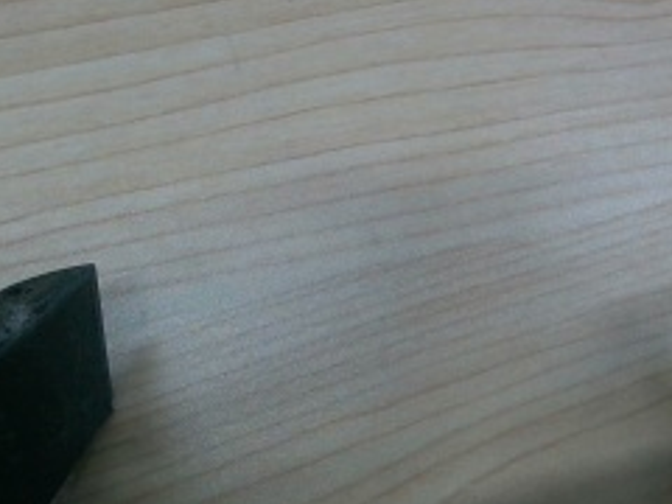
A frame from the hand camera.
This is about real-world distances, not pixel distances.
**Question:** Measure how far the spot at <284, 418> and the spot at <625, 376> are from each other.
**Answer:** 59 millimeters

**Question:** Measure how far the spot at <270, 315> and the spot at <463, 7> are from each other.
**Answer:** 85 millimeters

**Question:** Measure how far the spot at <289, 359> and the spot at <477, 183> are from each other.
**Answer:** 51 millimeters

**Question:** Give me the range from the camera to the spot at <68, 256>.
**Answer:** 115 millimeters

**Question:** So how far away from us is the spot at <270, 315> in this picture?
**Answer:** 109 millimeters

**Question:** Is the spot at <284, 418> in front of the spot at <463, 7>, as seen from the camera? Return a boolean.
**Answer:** true

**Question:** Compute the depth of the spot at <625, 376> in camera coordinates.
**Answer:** 104 millimeters

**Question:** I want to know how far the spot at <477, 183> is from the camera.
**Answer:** 120 millimeters

